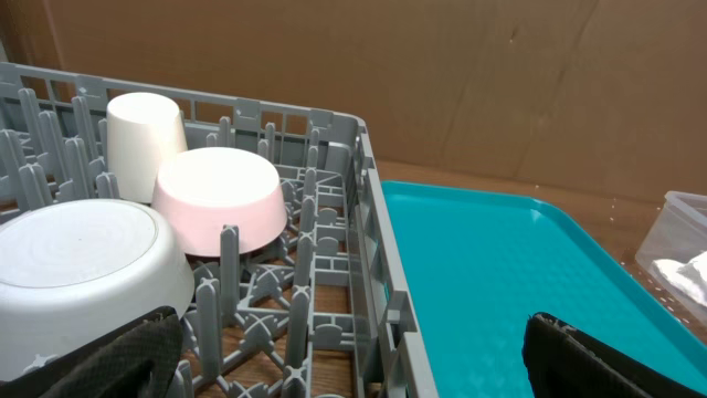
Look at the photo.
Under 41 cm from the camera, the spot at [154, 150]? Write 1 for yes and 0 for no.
1
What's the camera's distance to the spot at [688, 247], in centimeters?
40.1 cm
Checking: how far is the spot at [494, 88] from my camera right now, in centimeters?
56.6 cm
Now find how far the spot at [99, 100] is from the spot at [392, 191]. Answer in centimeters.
39.3 cm
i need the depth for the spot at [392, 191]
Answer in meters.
0.501 m
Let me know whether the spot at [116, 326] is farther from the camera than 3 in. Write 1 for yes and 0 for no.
1
